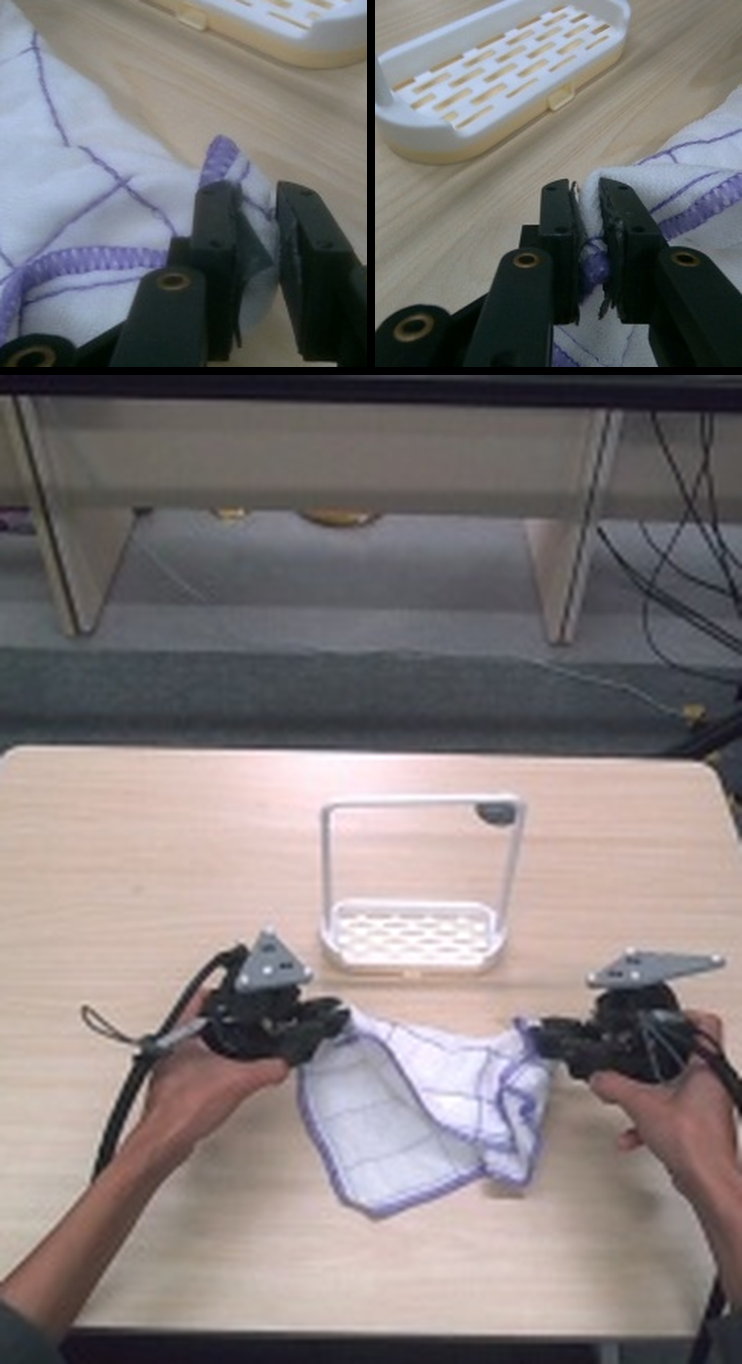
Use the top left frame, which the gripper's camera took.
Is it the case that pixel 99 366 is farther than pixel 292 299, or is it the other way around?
pixel 292 299

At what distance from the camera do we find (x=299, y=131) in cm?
16.4

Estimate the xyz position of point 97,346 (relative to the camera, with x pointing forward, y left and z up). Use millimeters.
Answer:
(62, 13, -24)

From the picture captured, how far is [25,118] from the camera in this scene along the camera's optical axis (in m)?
0.167

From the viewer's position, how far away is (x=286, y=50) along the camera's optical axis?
177mm

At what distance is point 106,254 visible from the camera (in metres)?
0.118

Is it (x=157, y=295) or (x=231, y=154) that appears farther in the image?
(x=231, y=154)

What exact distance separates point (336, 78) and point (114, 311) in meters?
0.133

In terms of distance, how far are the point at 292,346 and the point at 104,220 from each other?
0.070 m

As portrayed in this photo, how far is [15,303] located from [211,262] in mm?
67

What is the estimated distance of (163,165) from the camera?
13.1 centimetres

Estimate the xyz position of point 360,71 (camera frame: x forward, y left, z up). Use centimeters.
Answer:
(17.4, -7.7, 4.9)

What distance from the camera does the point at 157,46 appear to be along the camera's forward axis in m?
0.206

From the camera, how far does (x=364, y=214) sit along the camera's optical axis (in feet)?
0.464

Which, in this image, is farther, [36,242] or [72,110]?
[72,110]

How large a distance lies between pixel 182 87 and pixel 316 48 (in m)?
0.061

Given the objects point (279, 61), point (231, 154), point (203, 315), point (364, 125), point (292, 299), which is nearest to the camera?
point (203, 315)

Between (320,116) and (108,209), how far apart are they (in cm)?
9.6

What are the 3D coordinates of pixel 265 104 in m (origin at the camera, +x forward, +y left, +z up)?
(0.174, -0.036, 0.034)

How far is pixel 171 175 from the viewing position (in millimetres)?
125

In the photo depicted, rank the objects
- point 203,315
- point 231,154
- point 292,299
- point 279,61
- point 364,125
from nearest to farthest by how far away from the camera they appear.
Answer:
point 203,315 < point 292,299 < point 231,154 < point 364,125 < point 279,61

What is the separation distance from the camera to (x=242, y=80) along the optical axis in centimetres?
18.4

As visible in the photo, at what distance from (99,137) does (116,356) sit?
10.5 cm
